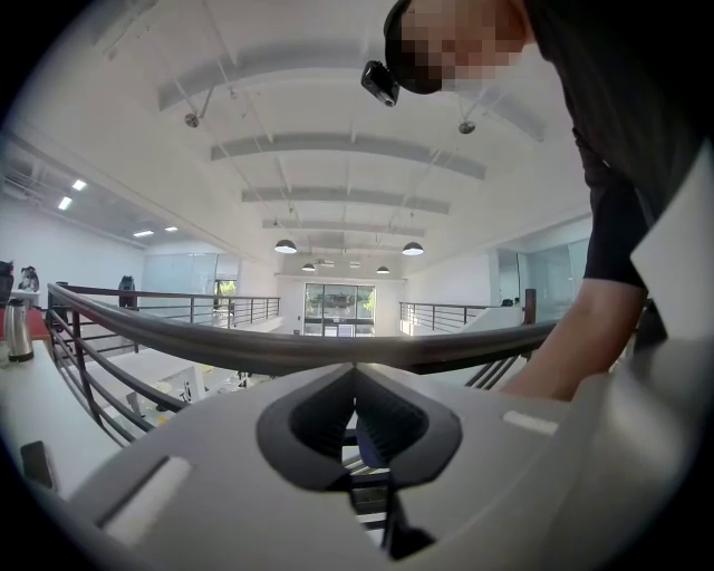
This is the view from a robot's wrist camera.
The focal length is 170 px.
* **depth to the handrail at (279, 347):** 27 cm.
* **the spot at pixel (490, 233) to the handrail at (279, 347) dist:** 390 cm.
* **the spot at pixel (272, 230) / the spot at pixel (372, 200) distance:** 378 cm.
